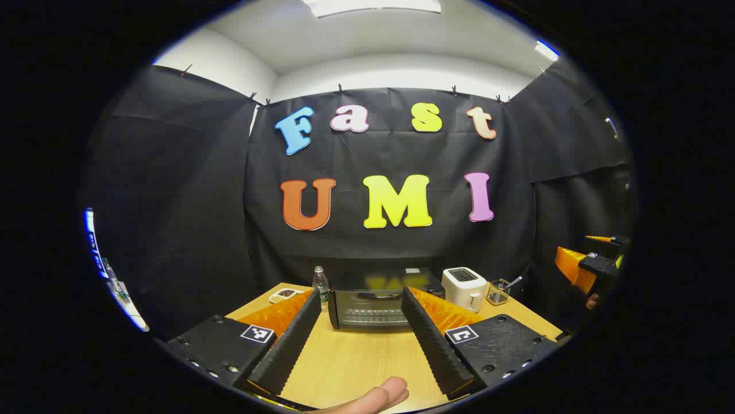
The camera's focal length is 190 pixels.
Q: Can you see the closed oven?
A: yes
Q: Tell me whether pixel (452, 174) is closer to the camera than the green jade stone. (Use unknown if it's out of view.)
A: unknown
